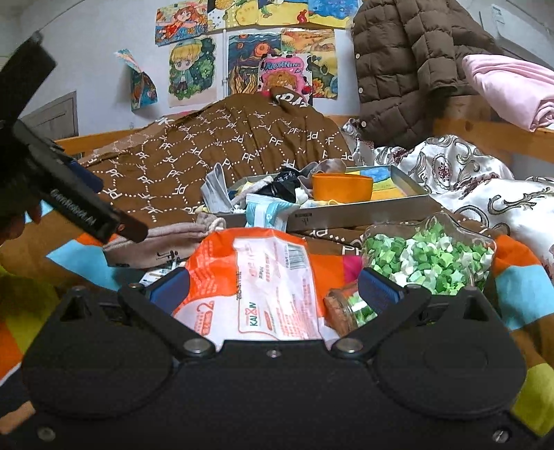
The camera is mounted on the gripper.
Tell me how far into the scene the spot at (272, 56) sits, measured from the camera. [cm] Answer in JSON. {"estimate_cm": 122.8}
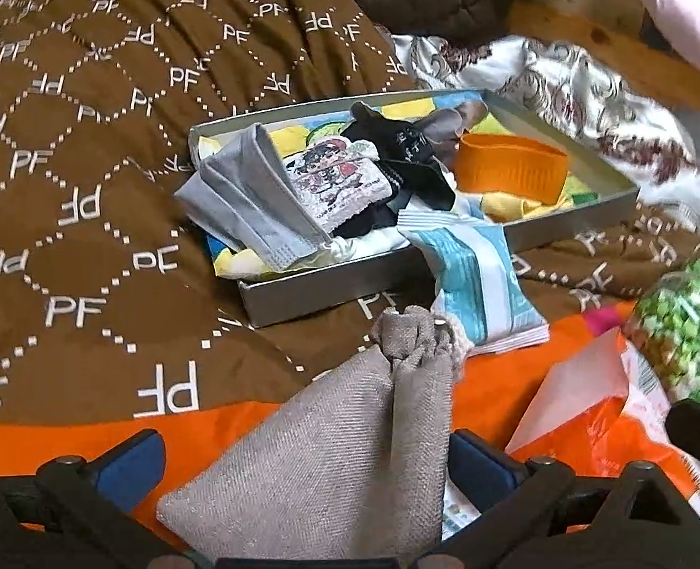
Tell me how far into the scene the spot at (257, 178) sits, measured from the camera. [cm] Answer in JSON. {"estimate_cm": 26.9}
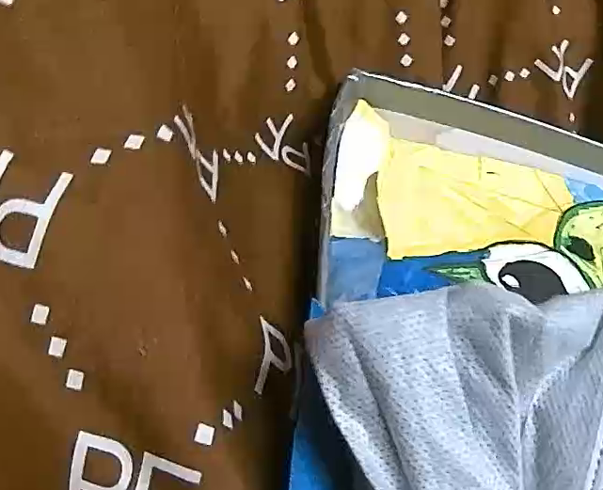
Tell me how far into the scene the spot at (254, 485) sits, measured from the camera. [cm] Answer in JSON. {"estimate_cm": 16.5}
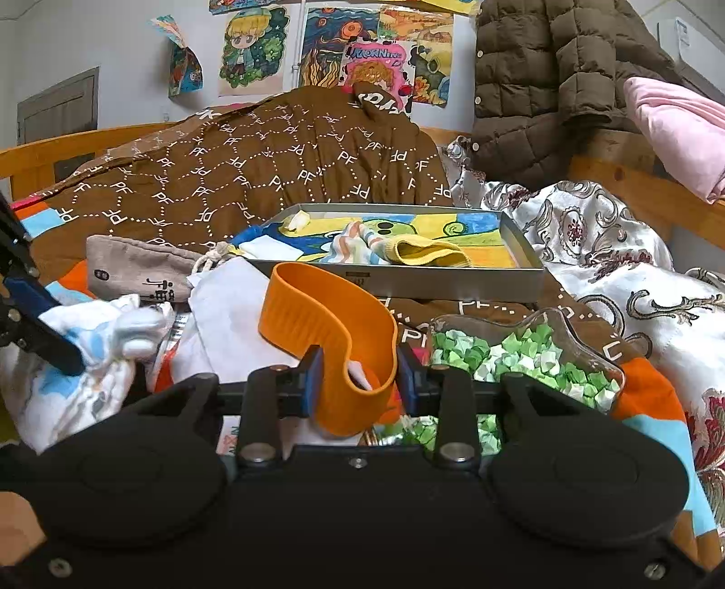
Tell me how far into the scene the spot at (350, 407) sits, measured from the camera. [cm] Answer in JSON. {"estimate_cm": 12.8}
